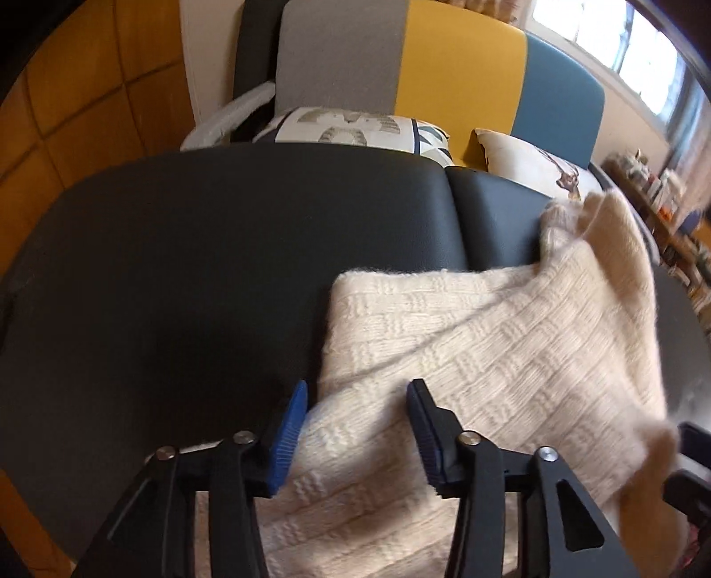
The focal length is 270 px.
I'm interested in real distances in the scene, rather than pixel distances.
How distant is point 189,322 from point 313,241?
0.12 meters

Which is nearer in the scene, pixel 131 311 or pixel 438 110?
pixel 131 311

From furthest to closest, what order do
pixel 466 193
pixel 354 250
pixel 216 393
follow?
pixel 466 193 → pixel 354 250 → pixel 216 393

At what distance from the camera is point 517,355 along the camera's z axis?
0.437ft

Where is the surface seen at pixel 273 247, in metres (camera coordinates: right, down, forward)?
(-0.066, -0.053, 0.215)

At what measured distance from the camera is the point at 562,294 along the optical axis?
0.469 ft

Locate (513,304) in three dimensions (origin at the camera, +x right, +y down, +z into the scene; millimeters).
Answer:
(100, -5, 150)

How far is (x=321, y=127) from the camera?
515 millimetres

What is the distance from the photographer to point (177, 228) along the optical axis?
0.22 meters

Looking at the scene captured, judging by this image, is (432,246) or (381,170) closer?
(432,246)

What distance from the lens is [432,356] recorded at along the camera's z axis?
0.447 feet

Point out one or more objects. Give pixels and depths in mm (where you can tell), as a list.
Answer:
- cluttered shelf [658,191]
- black padded table [200,267]: 198 mm
- cream knitted sweater [489,356]: 136 mm
- sofa [458,58]

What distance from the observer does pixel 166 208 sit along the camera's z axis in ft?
0.79

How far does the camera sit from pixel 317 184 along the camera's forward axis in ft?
0.88

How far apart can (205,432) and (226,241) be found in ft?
0.52

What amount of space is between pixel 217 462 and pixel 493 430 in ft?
0.40

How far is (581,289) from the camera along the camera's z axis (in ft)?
0.46

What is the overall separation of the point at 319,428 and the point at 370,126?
645mm
